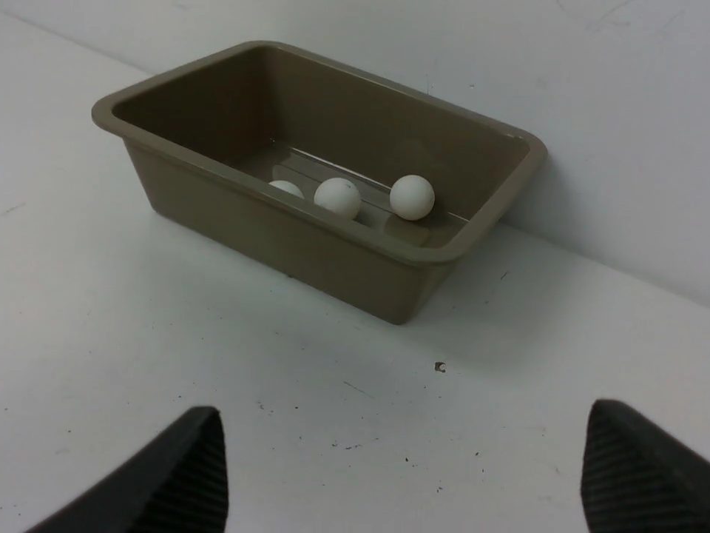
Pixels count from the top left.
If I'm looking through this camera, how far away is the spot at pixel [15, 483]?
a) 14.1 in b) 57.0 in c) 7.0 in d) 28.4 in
a

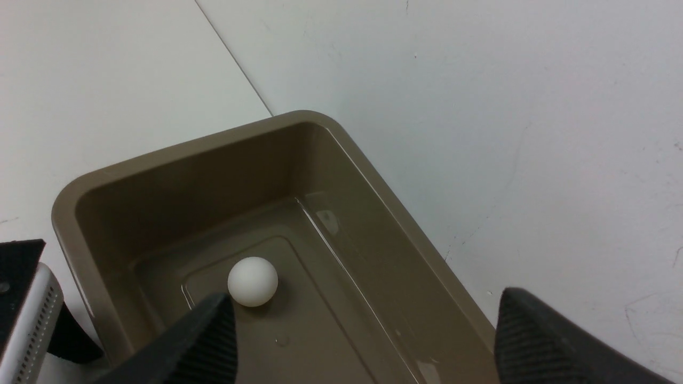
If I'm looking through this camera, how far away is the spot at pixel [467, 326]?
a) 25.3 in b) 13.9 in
b

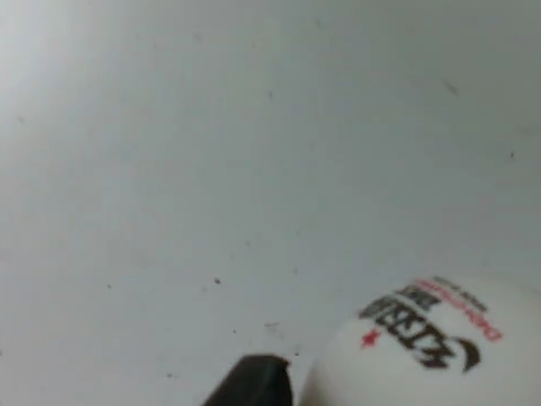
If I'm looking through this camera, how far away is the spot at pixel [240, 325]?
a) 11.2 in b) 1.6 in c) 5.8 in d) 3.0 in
a

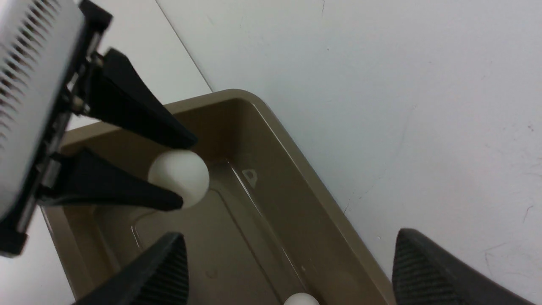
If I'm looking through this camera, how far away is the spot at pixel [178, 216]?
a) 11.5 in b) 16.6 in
b

